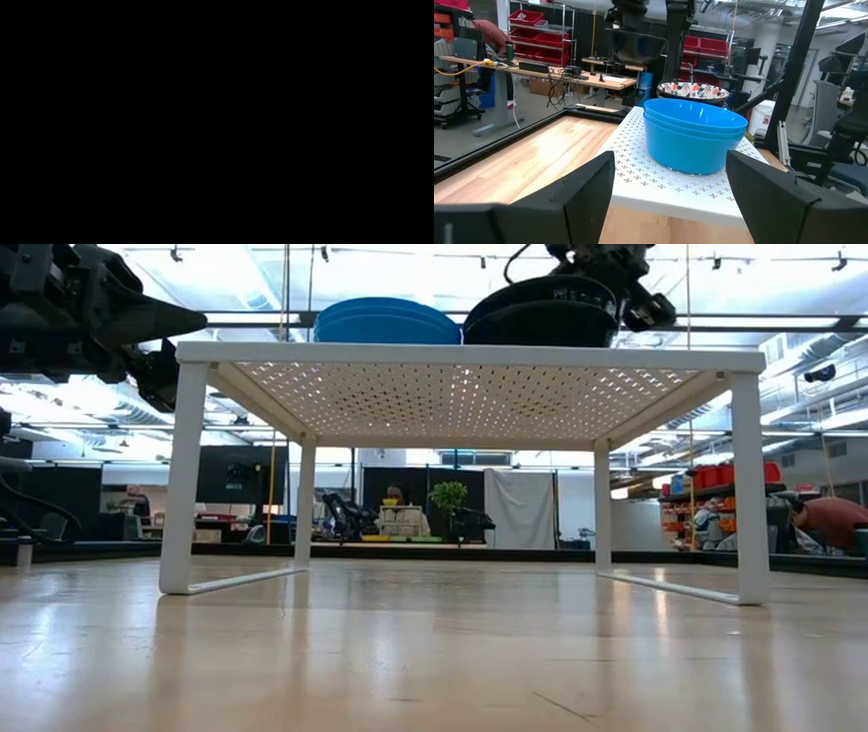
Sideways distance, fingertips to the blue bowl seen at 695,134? Right 3.0 centimetres
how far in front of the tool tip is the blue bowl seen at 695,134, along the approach About 9.6 centimetres
